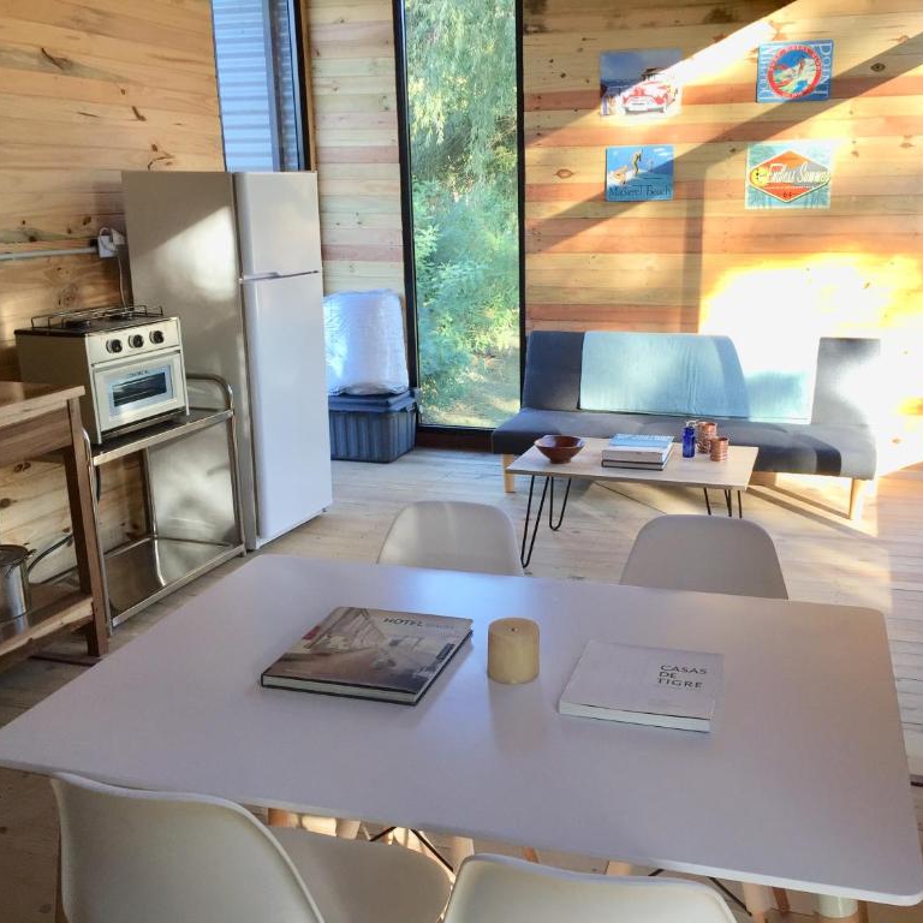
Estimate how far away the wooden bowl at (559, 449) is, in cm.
392.0
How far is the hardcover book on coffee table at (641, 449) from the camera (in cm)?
385.5
